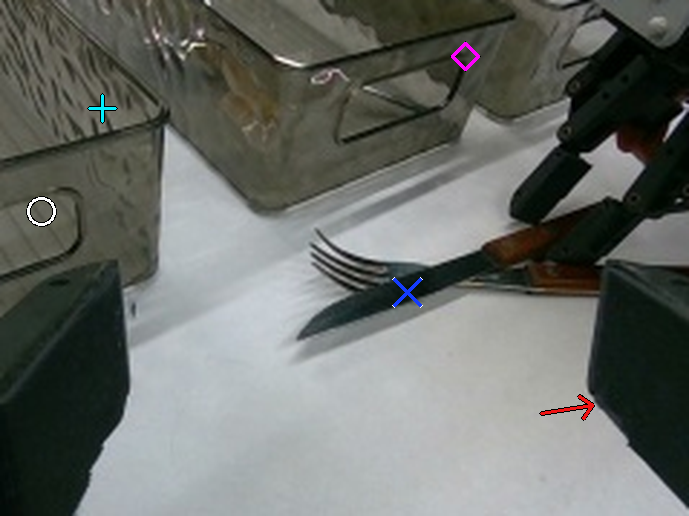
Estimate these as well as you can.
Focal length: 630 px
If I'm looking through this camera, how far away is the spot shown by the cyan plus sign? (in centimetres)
23.8
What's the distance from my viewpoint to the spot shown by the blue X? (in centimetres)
26.4
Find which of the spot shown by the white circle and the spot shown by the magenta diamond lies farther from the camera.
spot shown by the magenta diamond
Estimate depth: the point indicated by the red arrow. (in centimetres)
25.2
